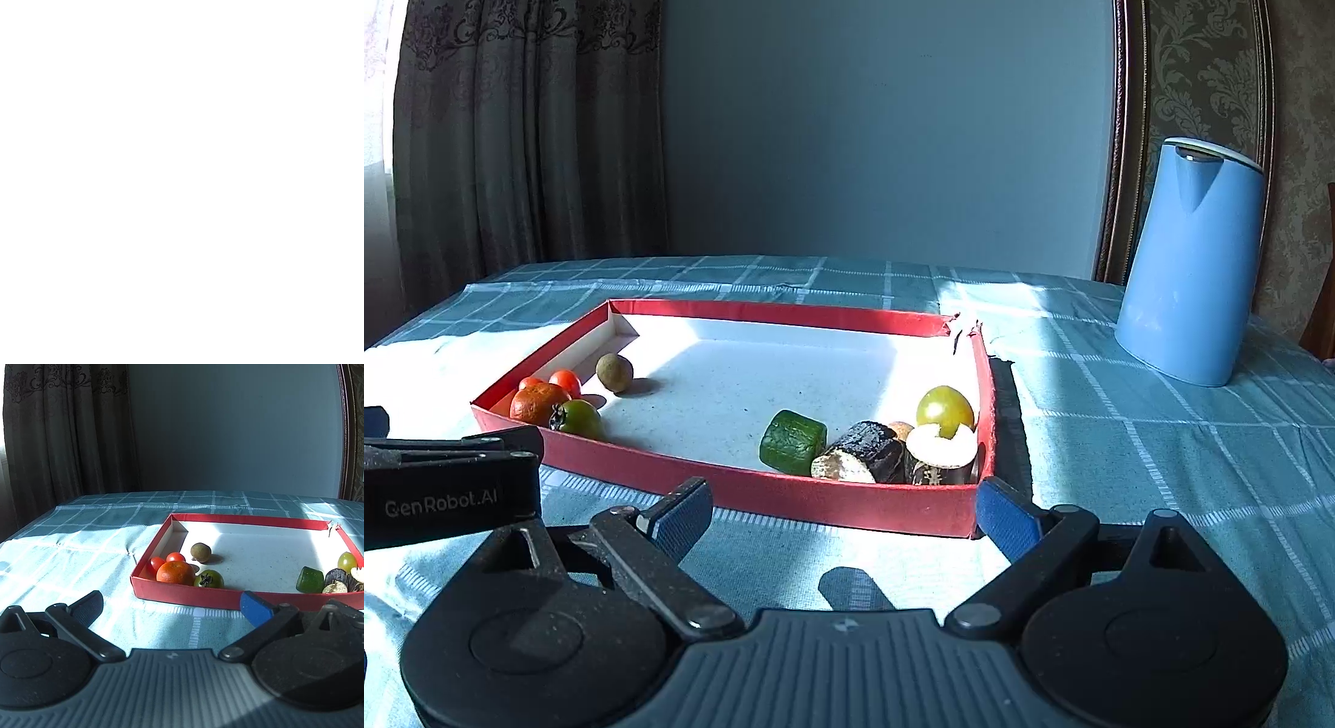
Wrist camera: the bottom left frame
Q1. Please tell me whether the point at (129, 438) or the green persimmon located at (208, 579) is farther from the camera.
[1] the point at (129, 438)
[2] the green persimmon located at (208, 579)
A1. 1

Q2. Please tell me whether the point at (175, 511) or the point at (174, 437) is farther from the camera.
[1] the point at (175, 511)
[2] the point at (174, 437)
A2. 2

Q3. Please tell me whether the point at (55, 476) or the point at (115, 405) is farther from the camera.
[1] the point at (55, 476)
[2] the point at (115, 405)
A3. 2

Q4. Please tell me whether the point at (202, 486) or the point at (54, 441) is farther from the camera.
[1] the point at (54, 441)
[2] the point at (202, 486)
A4. 2

Q5. How far are the green persimmon located at (208, 579) and the point at (175, 511) from each other?
[1] 15.9 in
[2] 11.4 in
A5. 2

Q6. Kindly provide the distance between the point at (129, 438) and the point at (115, 405).
[1] 14.5 in
[2] 9.8 in
A6. 2

